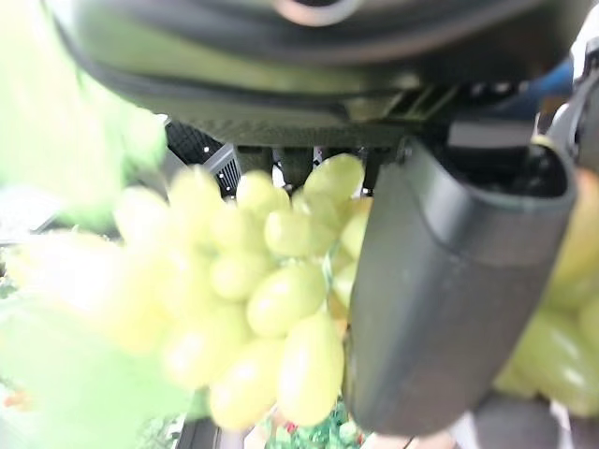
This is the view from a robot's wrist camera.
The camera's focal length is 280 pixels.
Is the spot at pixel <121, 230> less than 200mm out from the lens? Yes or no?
yes

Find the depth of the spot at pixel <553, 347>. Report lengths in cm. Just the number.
8.1

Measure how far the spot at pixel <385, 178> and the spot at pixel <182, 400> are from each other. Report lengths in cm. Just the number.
11.3

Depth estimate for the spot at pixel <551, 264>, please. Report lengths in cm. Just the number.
5.2

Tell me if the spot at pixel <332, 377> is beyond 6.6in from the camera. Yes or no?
no

